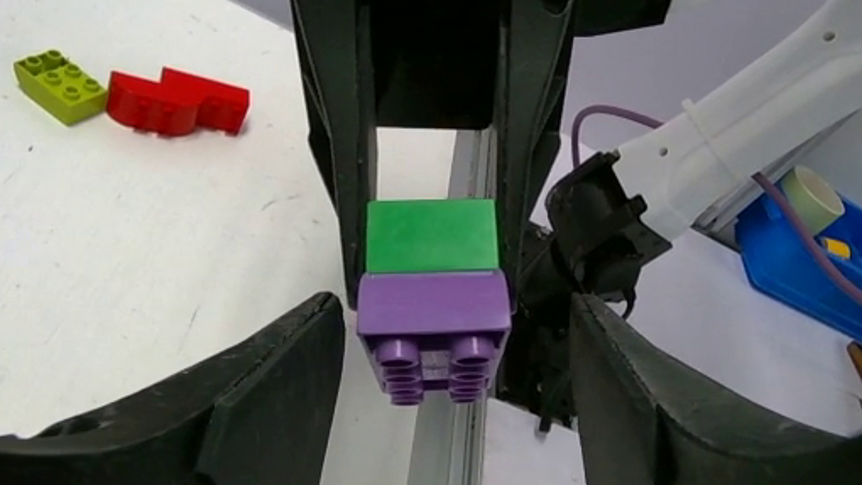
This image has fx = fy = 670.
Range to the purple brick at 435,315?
About 5.4 inches.
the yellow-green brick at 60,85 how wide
About 1.5 inches.
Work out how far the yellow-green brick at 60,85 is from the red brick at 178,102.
About 2.9 inches.
